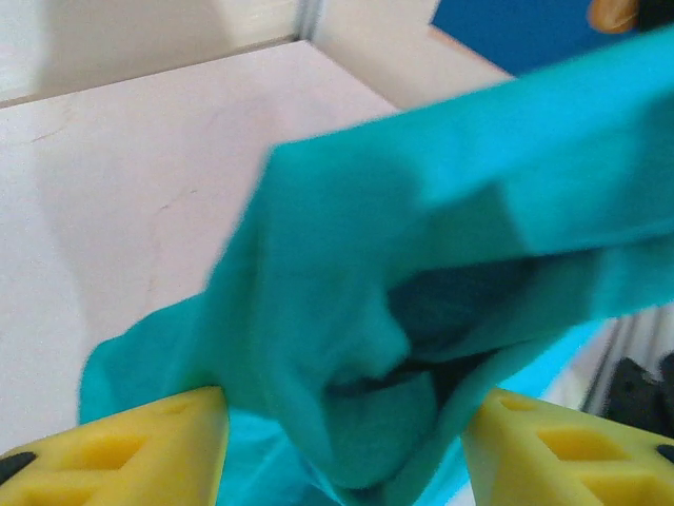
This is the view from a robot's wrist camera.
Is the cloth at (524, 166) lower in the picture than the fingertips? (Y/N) N
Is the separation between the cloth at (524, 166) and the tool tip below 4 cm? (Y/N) N
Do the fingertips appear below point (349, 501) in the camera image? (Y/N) N
